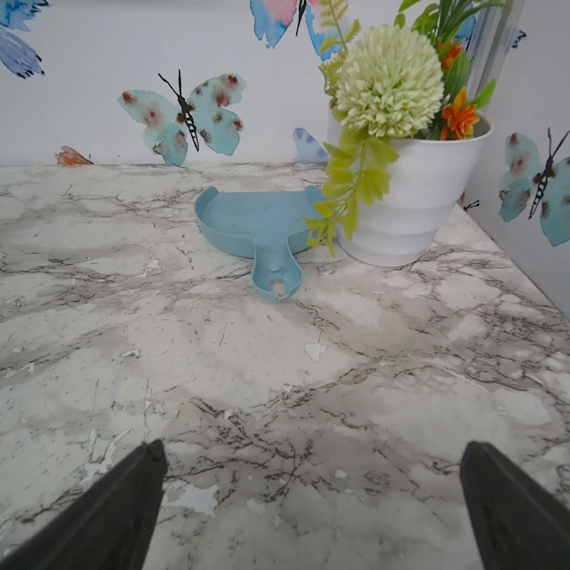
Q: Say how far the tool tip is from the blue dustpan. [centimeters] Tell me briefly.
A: Estimated at 26.8 cm.
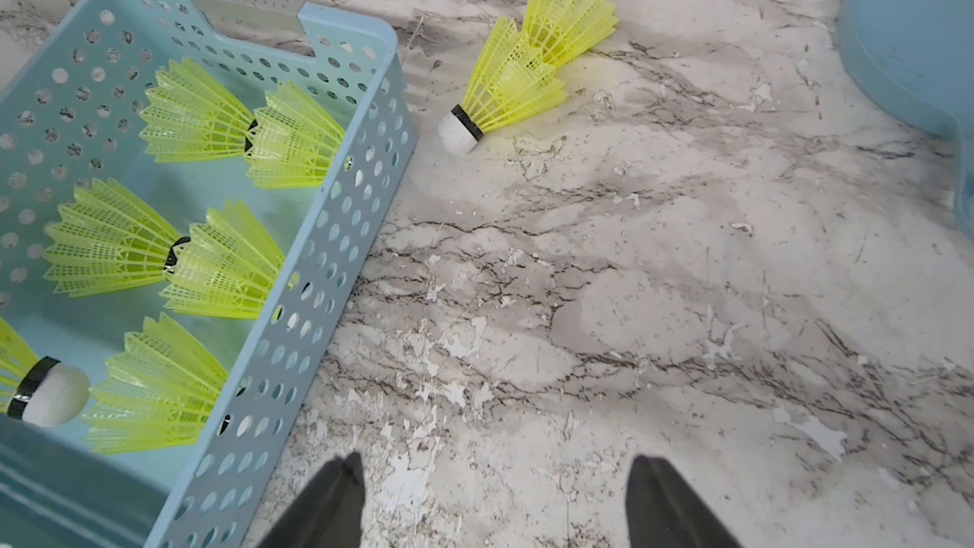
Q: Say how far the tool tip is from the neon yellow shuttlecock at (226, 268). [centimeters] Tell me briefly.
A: Estimated at 20.4 cm.
